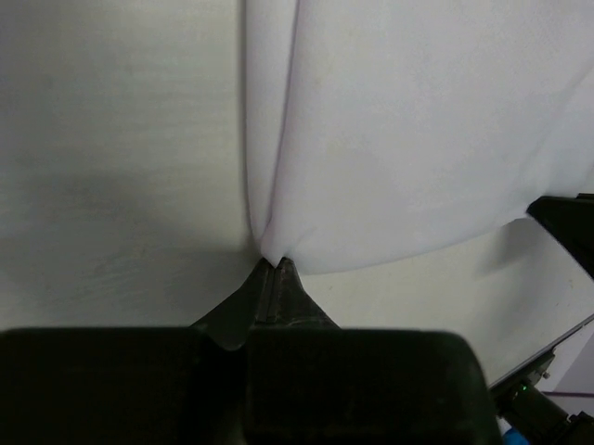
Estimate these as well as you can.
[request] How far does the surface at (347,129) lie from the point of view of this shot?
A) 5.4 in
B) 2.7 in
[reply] A
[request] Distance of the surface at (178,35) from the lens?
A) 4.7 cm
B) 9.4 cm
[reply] B
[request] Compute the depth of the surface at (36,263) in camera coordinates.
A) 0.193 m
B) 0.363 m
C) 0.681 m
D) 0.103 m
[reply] D
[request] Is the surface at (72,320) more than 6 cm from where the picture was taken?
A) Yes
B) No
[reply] A
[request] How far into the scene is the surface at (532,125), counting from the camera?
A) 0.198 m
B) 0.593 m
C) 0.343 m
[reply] A
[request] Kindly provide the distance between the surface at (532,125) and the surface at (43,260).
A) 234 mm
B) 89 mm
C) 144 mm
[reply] A
